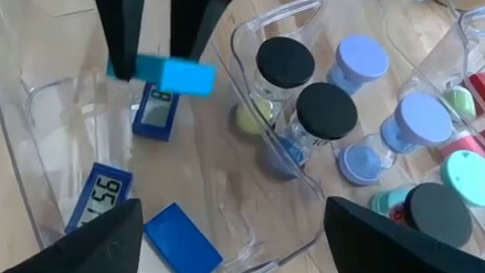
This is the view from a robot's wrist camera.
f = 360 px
How far is the fingertip position from the teal cap at (468, 172)? A rough figure will do.
Answer: 239 mm
